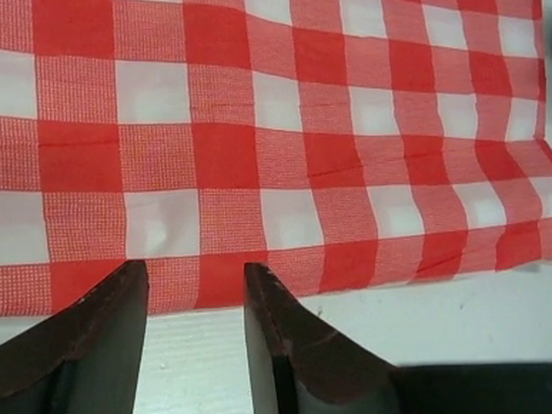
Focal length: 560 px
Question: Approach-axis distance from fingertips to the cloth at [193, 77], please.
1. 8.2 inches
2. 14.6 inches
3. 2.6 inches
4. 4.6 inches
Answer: 4

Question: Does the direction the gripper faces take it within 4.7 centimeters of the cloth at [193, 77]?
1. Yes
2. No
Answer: 1

